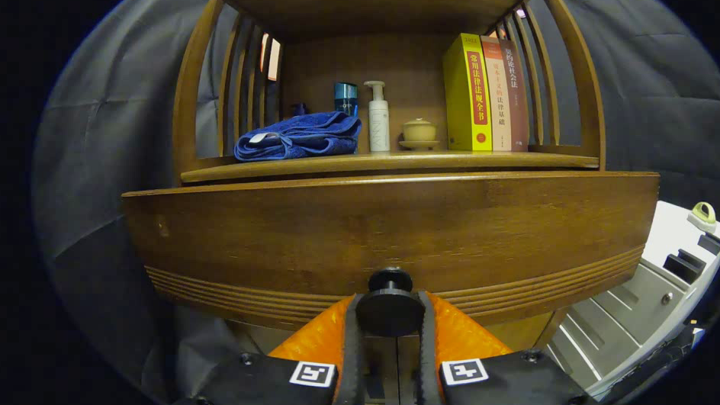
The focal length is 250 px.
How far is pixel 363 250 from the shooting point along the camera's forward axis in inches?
5.98

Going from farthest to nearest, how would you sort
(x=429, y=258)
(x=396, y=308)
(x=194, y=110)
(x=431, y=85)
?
(x=431, y=85) > (x=194, y=110) > (x=429, y=258) > (x=396, y=308)

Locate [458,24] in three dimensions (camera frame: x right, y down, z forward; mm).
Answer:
(223, -515, 430)

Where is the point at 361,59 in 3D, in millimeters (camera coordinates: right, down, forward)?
(-9, -437, 564)

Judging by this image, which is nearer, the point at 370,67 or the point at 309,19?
the point at 309,19

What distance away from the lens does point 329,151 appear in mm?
362

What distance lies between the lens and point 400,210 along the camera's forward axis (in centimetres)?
14.3

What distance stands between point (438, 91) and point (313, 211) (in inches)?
22.50

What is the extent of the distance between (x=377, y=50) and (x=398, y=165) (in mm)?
526

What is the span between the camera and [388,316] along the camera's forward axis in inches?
4.58

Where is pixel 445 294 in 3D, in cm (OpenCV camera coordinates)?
(5.8, 7.5, 15.6)

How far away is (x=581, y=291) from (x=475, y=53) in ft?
1.557

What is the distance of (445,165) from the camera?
0.234 meters

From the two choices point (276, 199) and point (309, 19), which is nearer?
point (276, 199)

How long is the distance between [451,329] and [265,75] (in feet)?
2.114

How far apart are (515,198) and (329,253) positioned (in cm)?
12.4

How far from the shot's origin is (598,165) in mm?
201

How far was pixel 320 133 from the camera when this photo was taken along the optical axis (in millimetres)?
354

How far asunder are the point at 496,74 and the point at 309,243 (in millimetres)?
467

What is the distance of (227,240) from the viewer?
6.30 inches

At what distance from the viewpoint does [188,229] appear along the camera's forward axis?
162 mm

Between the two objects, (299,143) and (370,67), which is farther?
(370,67)

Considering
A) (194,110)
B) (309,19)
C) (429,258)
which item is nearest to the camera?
(429,258)
